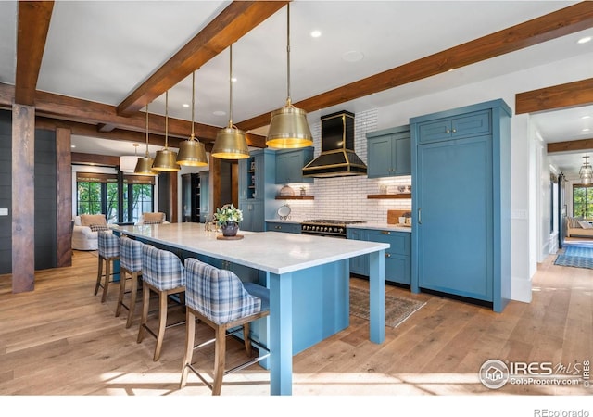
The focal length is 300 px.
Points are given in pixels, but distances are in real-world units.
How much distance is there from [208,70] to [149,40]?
811 mm

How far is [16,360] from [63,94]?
3.73 meters

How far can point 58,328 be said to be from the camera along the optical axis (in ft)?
9.59

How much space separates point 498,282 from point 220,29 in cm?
379

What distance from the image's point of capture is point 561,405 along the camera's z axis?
1473 mm

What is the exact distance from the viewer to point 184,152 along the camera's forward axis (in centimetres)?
337

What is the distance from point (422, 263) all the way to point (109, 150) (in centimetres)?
953

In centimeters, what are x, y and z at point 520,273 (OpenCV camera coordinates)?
(282, 82, 373)

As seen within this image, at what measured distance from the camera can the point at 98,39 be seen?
2.89m

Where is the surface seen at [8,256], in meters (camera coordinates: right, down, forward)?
(-4.83, 0.80, 4.97)

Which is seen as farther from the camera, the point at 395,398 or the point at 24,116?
the point at 24,116

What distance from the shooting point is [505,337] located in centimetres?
267

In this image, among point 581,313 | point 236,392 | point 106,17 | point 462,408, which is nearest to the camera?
point 462,408

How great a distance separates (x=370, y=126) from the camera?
5.10 m

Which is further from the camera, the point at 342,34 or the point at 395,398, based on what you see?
the point at 342,34

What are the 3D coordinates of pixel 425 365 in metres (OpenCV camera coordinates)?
(0.97, 1.18, 2.23)

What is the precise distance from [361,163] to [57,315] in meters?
4.53

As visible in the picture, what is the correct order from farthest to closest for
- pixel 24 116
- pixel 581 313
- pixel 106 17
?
pixel 24 116 → pixel 581 313 → pixel 106 17

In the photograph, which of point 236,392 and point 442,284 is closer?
point 236,392

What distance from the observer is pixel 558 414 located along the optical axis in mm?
1385

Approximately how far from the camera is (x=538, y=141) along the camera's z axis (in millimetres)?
5684

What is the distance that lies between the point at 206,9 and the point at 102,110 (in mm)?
3321

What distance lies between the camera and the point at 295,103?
15.3 ft
